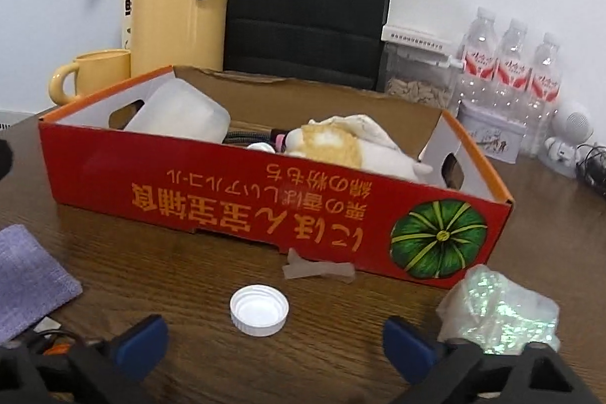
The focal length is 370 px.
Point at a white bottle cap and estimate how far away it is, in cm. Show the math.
Pixel: (258, 310)
Endpoints: (229, 310), (289, 310)
Apparent size = 289 - 229 = 60 px
Physical size ≈ 3.1 cm
Distance from the camera = focal length × physical size / apparent size = 370 × 3.1 / 60 = 19.1 cm
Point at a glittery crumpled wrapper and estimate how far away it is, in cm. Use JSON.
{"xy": [499, 315], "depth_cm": 13.5}
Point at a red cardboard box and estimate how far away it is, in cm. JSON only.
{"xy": [276, 197], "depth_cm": 21.5}
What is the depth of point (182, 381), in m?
0.157
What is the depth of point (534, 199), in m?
0.384
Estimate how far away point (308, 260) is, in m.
0.235
